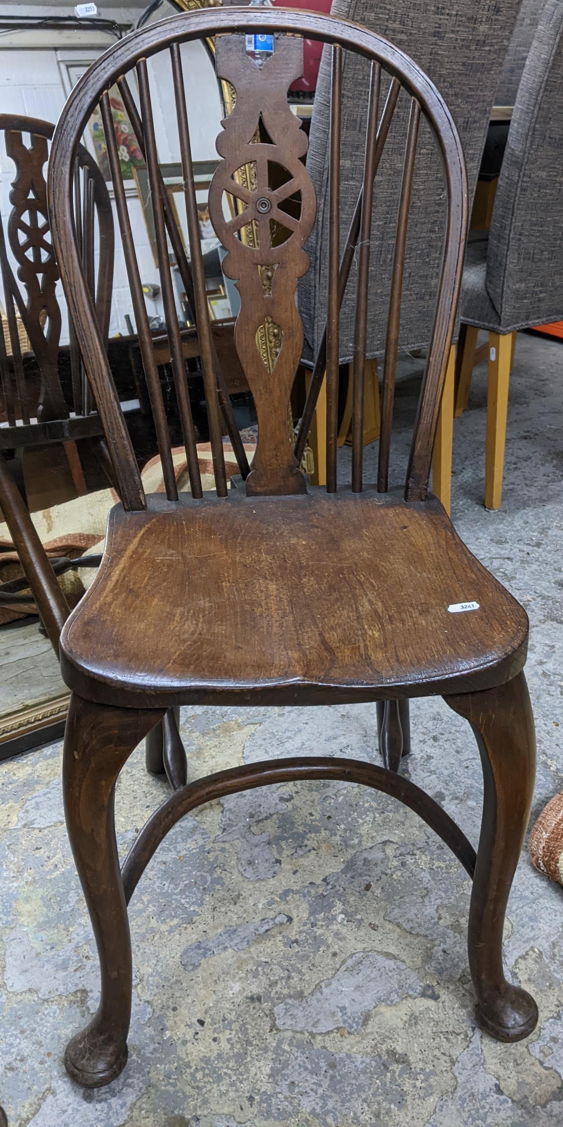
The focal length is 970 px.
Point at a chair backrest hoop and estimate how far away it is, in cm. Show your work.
Pixel: (248, 25)
Edges: (113, 48), (438, 414)
Span in pixels = sqrt((438 - 113)^2 + (414 - 48)^2) = 489 px
Real span ≈ 48.5 cm
Distance = focal length * real span / span in pixels = 970 * 48.5 / 489 = 96.2 cm
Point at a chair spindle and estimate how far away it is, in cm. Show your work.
Pixel: (197, 276)
Edges: (174, 43), (221, 496)
Span in pixels = sqrt((221 - 174)^2 + (496 - 43)^2) = 455 px
Real span ≈ 47.5 cm
Distance = focal length * real span / span in pixels = 970 * 47.5 / 455 = 101.3 cm
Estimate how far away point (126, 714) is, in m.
0.782
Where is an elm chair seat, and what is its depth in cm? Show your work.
Pixel: (281, 618)
Edges: (71, 614), (514, 601)
Span in pixels = sqrt((514 - 71)^2 + (614 - 601)^2) = 443 px
Real span ≈ 38.6 cm
Distance = focal length * real span / span in pixels = 970 * 38.6 / 443 = 84.5 cm
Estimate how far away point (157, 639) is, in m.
0.806
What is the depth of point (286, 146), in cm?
99.1
